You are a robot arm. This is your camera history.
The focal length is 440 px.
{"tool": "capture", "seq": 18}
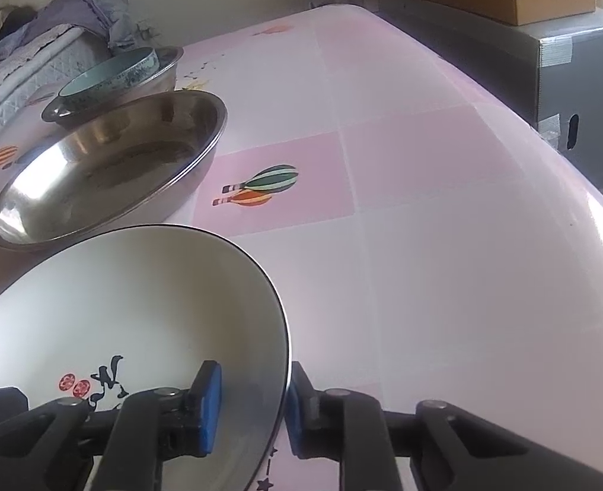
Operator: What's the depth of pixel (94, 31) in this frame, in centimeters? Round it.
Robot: About 138 cm
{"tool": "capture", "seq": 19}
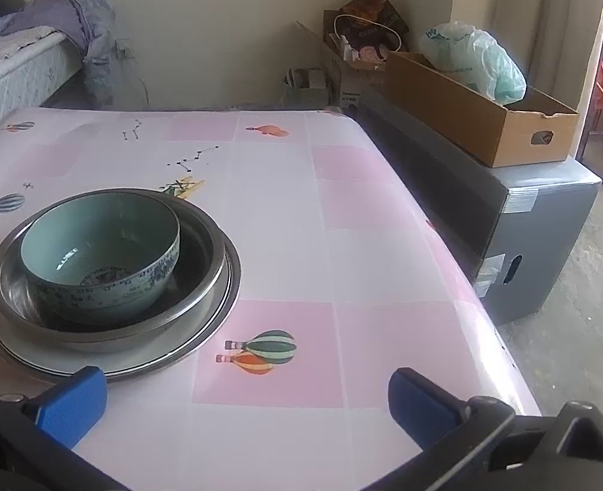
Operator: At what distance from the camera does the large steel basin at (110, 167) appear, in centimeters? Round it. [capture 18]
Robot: About 35 cm
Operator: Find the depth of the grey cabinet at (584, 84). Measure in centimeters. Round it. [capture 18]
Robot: About 68 cm
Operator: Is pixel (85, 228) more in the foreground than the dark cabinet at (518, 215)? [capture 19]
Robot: Yes
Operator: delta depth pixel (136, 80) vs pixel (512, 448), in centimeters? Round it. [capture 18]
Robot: About 33 cm
